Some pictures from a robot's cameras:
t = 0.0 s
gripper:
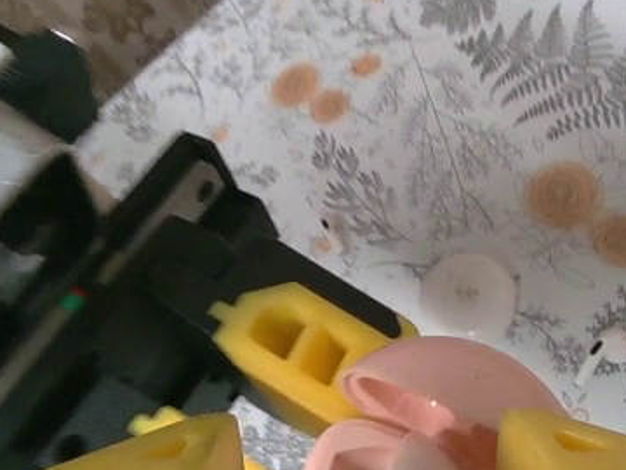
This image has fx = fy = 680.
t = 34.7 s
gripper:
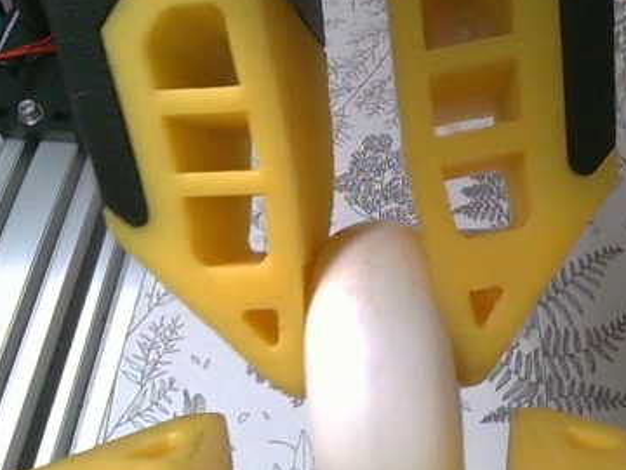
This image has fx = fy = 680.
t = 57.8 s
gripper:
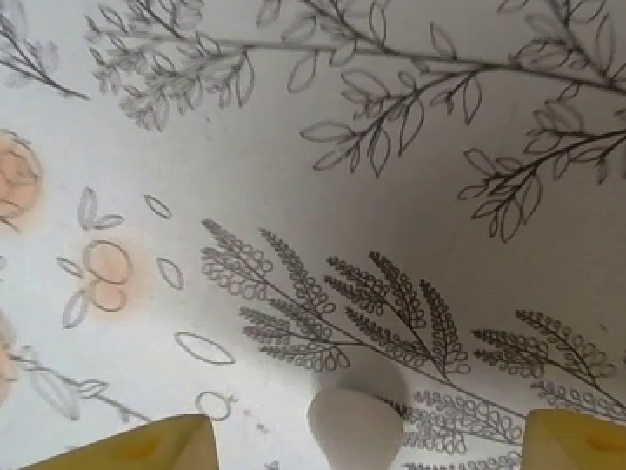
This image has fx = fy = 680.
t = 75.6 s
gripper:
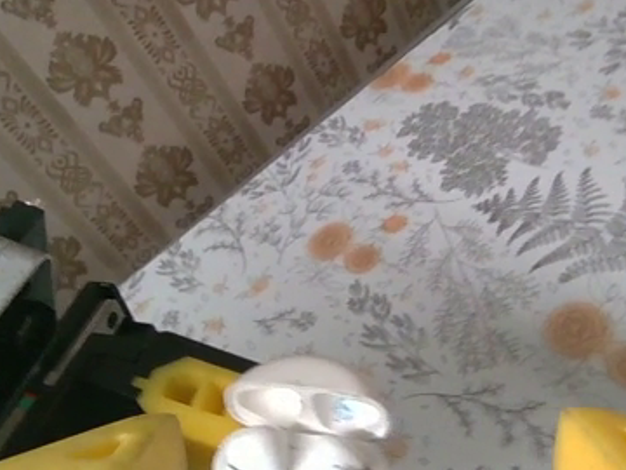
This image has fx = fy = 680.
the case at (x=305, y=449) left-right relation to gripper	left
